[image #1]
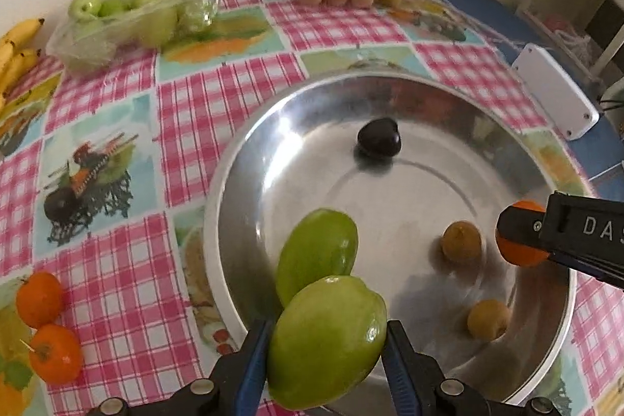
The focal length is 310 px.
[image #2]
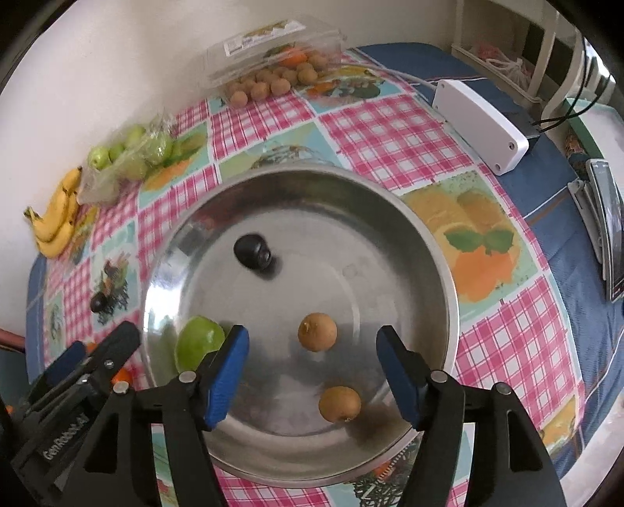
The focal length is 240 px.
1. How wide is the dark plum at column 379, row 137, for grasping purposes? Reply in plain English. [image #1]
About 0.027 m across.
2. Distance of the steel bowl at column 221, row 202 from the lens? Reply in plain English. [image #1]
The depth is 0.149 m.
